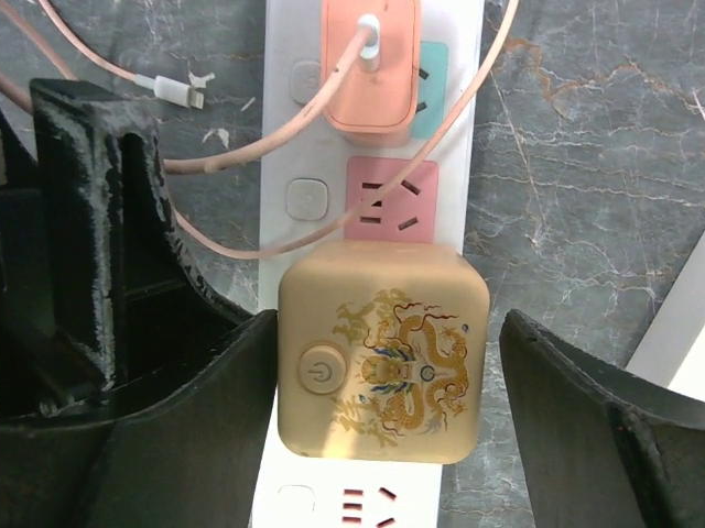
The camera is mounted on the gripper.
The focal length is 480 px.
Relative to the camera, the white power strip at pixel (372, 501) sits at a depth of 8 in.
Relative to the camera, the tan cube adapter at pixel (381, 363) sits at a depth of 5 in.
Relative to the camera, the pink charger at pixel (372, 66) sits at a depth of 5 in.
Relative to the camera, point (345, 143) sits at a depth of 7 in.
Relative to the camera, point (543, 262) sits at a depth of 8 in.
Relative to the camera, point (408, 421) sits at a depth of 5 in.
